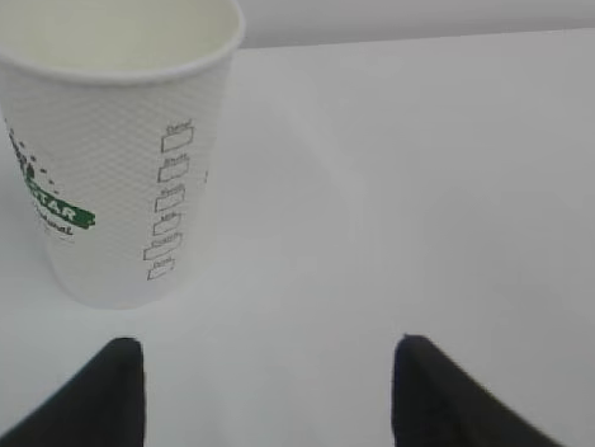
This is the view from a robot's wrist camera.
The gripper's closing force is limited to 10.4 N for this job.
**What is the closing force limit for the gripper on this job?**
The gripper's closing force is limited to 10.4 N.

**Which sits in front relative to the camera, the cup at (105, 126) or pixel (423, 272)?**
the cup at (105, 126)

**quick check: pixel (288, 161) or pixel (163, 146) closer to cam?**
pixel (163, 146)

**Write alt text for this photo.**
A white paper cup with green and black printing stands on a white surface in front of a dark two-fingered gripper.

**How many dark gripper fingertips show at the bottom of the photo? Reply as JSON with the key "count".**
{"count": 2}

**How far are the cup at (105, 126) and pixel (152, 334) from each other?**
9.8 centimeters

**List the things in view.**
paper cup, white surface, two dark gripper fingertips

